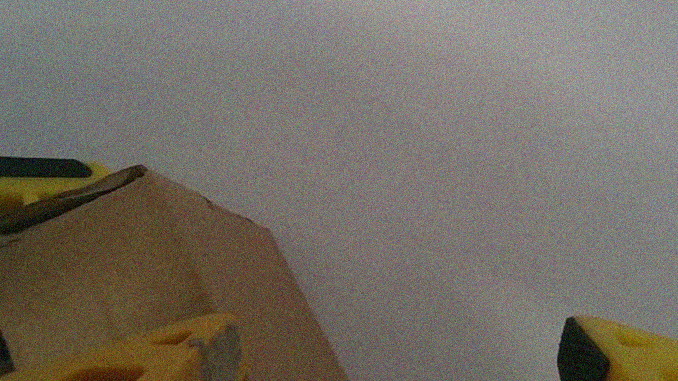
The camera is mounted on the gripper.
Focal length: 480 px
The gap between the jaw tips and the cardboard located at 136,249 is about 0.063 m.
